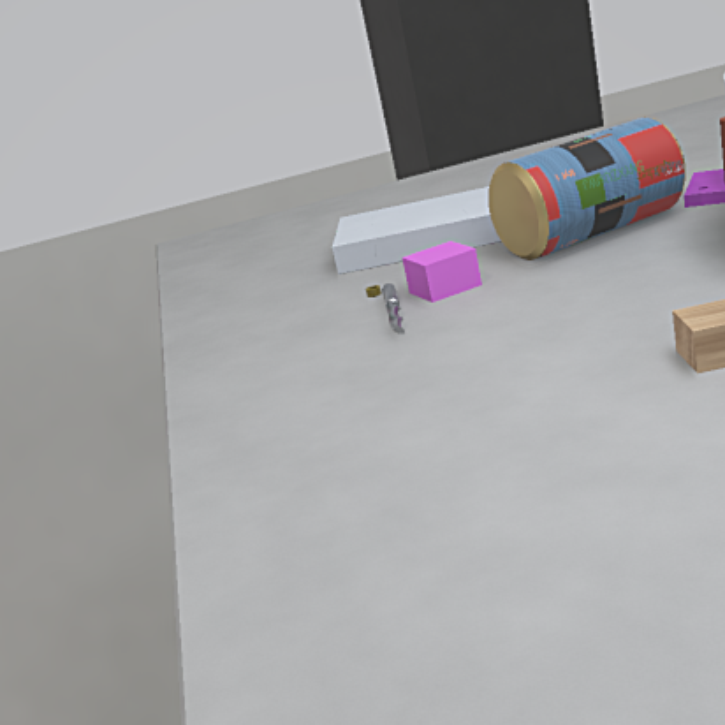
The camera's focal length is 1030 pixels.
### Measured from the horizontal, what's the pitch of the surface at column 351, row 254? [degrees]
90

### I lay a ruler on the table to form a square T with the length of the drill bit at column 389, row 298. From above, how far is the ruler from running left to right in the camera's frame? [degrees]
2

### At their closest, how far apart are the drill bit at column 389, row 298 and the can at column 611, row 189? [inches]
3.3

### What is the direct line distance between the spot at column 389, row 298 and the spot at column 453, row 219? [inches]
5.0

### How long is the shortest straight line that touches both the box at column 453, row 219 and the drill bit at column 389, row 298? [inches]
3.0

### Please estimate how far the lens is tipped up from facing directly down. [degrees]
70

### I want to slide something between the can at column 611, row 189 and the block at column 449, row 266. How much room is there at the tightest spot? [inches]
1.6

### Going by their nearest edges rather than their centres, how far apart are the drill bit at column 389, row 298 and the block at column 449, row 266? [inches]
0.3

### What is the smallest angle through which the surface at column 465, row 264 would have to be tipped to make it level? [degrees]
89

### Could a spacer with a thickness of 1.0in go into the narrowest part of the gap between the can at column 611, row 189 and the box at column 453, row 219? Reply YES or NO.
NO

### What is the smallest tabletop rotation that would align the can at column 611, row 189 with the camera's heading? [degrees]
68

